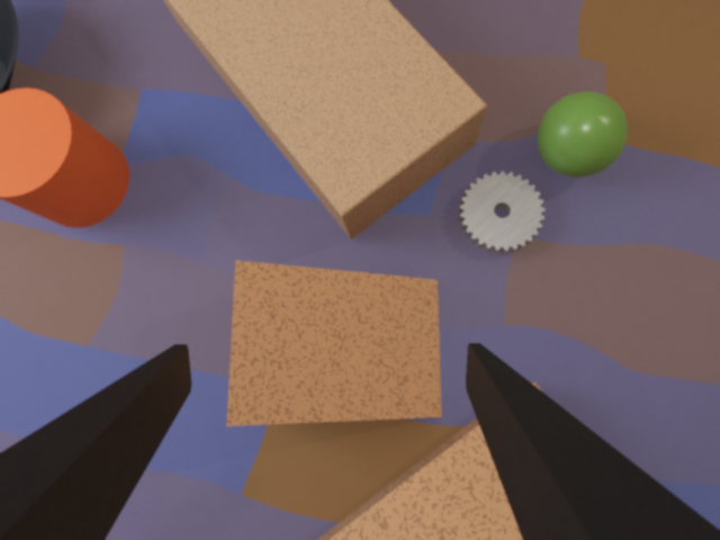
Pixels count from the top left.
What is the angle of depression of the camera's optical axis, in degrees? 77
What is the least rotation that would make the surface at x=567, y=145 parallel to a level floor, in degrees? 52
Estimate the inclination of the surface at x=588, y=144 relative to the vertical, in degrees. 51
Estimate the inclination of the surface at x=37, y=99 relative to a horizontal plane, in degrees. 0
